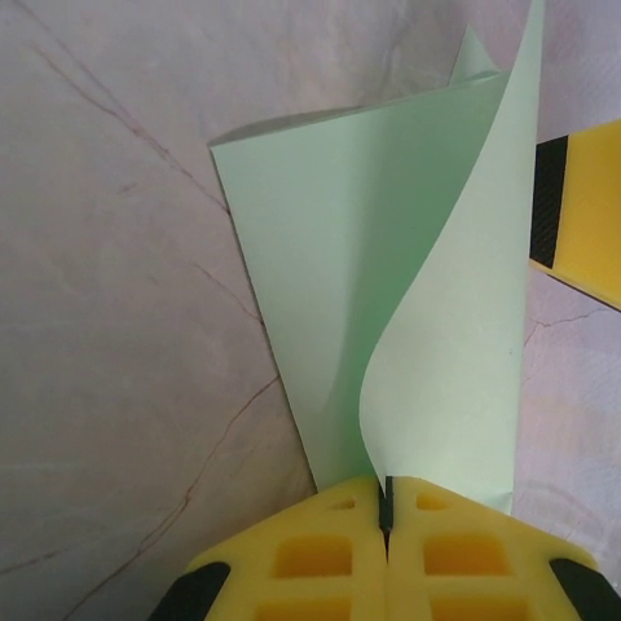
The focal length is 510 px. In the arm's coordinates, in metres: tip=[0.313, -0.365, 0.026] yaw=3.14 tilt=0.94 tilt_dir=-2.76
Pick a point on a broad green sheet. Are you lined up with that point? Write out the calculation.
Broad green sheet: pixel (381, 216)
Going straight down, the gripper lands at: (364, 495)
Offset right in the picture ~ 0.001 m
Offset up in the picture ~ 0.052 m
Picture right, in the arm's axes = (cos(yaw), sin(yaw)) = (cos(3.14), sin(3.14)) = (-1.000, 0.002)
Picture up, in the arm's axes = (-sin(yaw), cos(yaw)) = (-0.002, -1.000)
Move = offset right * picture right + offset up * picture up = 0.001 * (-1.000, 0.002) + 0.052 * (-0.002, -1.000) = (-0.001, -0.052) m
New position = tip + move = (0.313, -0.365) + (-0.001, -0.052) = (0.312, -0.417) m
Length of the move = sqrt((-0.001)**2 + (-0.052)**2) = 0.052 m
Lined up (within 0.02 m)? 0.052 >= 0.02, so no
